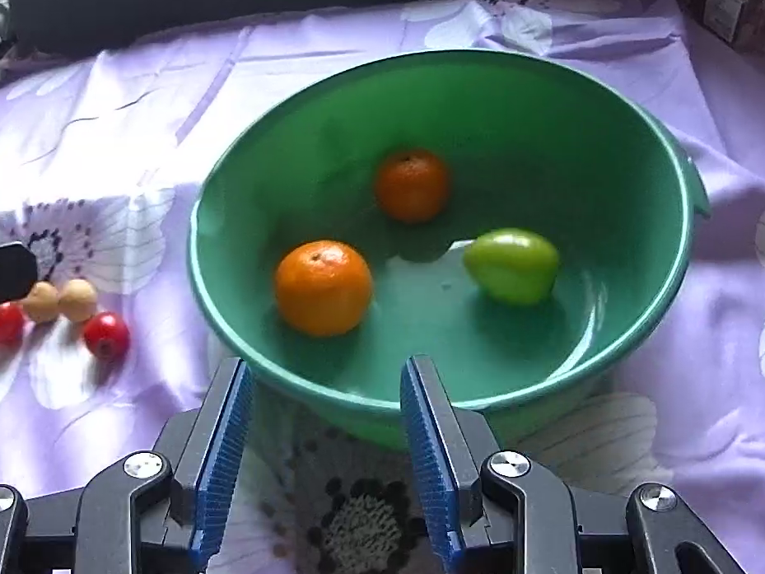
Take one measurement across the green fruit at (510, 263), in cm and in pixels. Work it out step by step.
True span ≈ 3.4 cm
Opposite edges: (498, 301), (522, 229)
Apparent span = √((522 − 498)² + (301 − 229)²) = 76 px
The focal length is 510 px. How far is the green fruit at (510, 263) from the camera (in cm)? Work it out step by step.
Distance from the camera = focal length × true span ÷ apparent span = 510 × 3.4 ÷ 76 = 22.8 cm
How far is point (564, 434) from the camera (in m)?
0.180
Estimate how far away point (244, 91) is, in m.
0.426
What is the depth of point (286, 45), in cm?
47.2
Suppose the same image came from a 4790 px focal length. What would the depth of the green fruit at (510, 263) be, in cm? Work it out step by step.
Distance from the camera = focal length × true span ÷ apparent span = 4790 × 3.4 ÷ 76 = 214.3 cm
